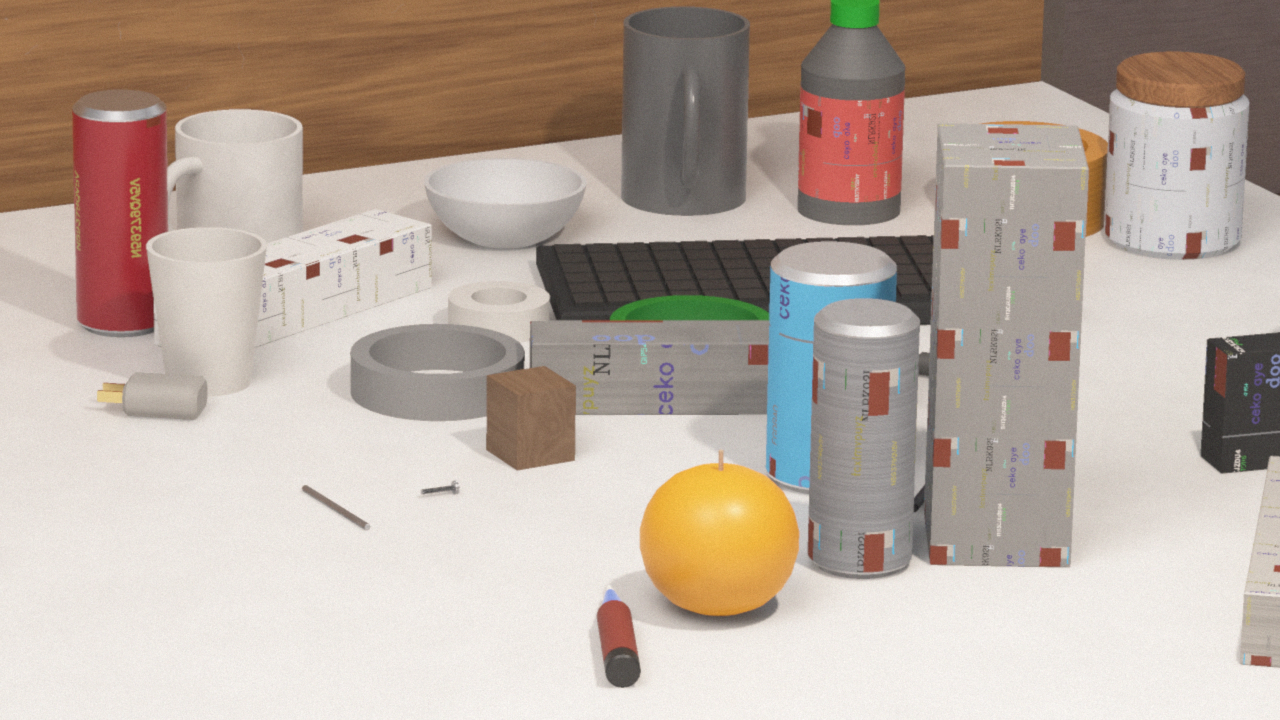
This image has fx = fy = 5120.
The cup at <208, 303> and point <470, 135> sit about 0.53 m from each other.
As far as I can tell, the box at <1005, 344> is 2.56 m from the camera.
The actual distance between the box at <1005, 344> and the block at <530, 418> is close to 0.29 m.
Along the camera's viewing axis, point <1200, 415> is 2.82 m out.
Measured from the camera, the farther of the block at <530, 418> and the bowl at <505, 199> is the bowl.
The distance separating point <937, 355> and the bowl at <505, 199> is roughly 0.63 m.
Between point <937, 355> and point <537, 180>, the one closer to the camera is point <937, 355>.
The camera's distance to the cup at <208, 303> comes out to 2.80 m.
